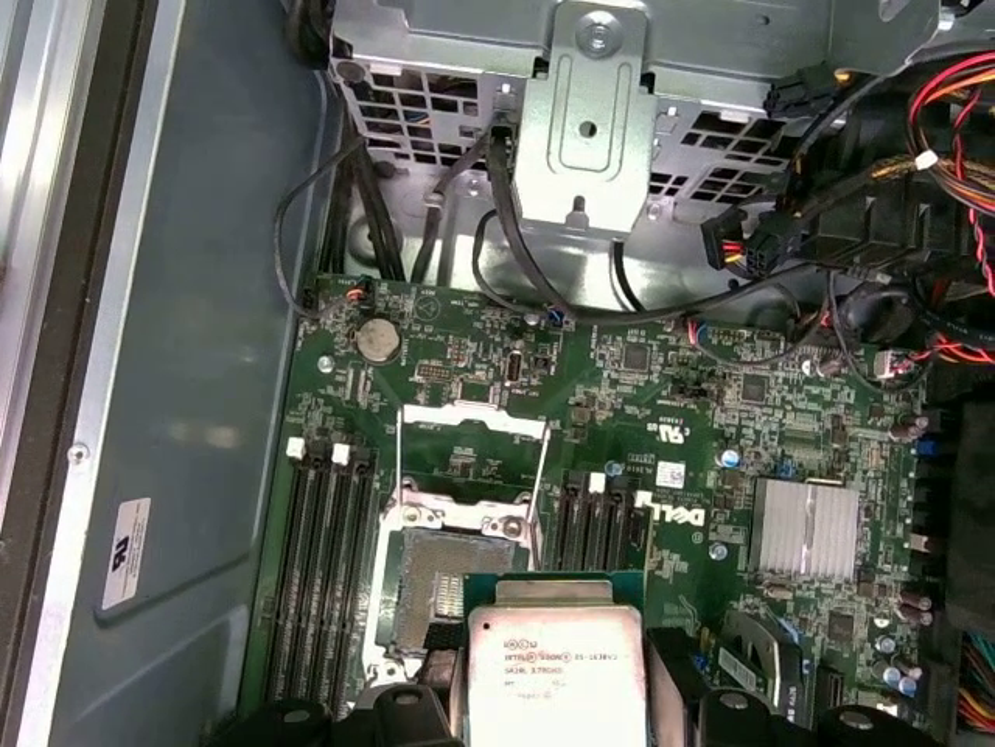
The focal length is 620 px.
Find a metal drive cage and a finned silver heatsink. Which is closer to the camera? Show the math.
Metal drive cage: at (599, 117), depth: about 21.9 cm
Finned silver heatsink: at (809, 528), depth: about 27.7 cm
Compare the depths: 21.9 < 27.7
Closer: metal drive cage
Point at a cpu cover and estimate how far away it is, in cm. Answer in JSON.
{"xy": [473, 416], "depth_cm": 29.1}
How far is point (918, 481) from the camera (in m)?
0.289
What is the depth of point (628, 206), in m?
0.217
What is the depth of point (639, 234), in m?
0.312
